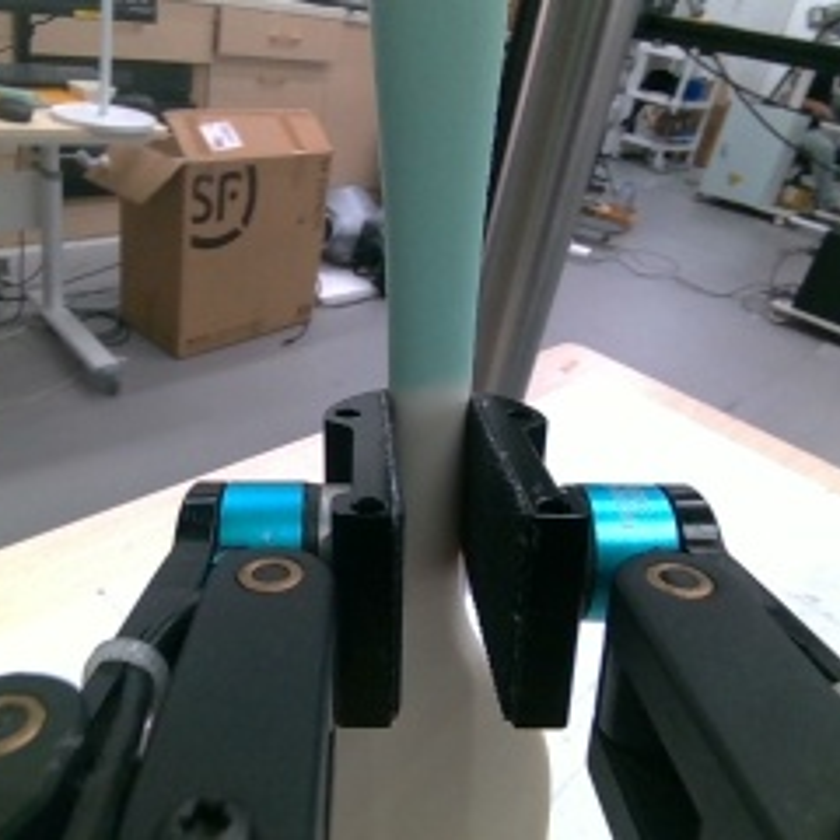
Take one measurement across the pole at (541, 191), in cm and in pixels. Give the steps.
Real size: about 1.8 cm
Edge pixels: (502, 180), (580, 202)
Size in pixels = sqrt((580 - 502)^2 + (202 - 180)^2) = 81 px
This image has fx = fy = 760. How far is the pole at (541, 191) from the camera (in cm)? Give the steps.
Distance = focal length * real size / size in pixels = 760 * 1.8 / 81 = 16.9 cm
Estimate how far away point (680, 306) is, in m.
3.197
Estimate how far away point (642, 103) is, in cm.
569.1
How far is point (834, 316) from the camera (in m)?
3.070
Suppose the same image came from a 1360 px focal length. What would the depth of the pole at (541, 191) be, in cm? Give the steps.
Distance = focal length * real size / size in pixels = 1360 * 1.8 / 81 = 30.2 cm
